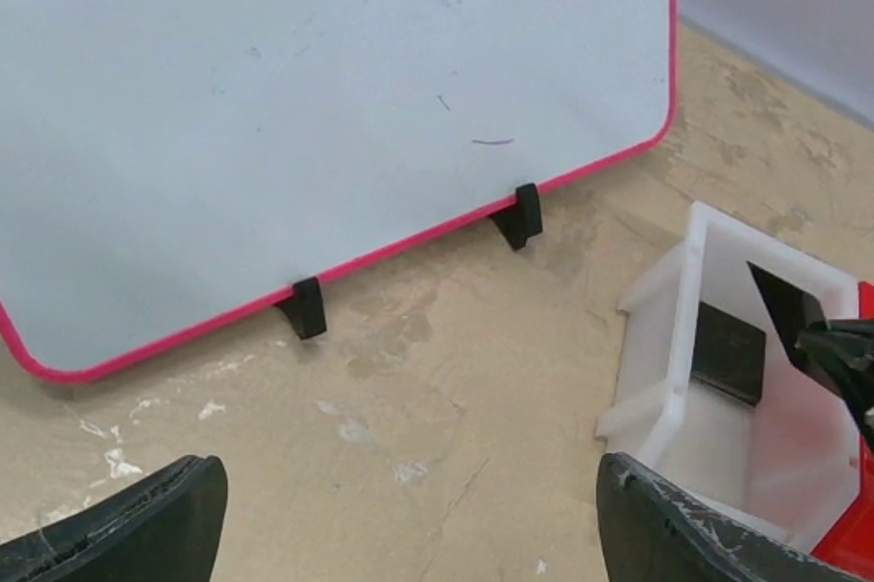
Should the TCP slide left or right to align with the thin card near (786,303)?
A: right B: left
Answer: A
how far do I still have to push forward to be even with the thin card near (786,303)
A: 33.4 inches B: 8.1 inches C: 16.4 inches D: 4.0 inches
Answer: B
